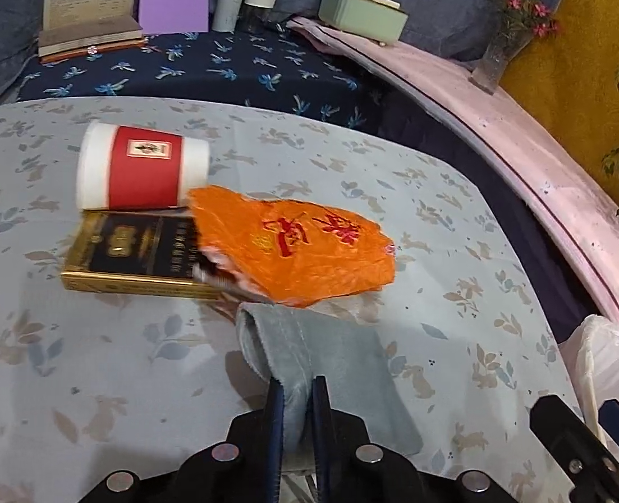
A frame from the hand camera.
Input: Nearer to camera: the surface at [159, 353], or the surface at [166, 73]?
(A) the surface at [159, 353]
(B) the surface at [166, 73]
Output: (A)
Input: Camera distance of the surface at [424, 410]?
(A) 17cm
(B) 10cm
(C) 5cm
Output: (A)
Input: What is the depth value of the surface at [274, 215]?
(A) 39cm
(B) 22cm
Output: (B)
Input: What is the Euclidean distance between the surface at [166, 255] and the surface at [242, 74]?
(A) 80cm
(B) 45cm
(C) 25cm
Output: (B)
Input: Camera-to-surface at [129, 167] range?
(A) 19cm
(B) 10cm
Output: (A)
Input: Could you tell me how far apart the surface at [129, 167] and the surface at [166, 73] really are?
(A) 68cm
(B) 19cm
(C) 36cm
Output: (C)
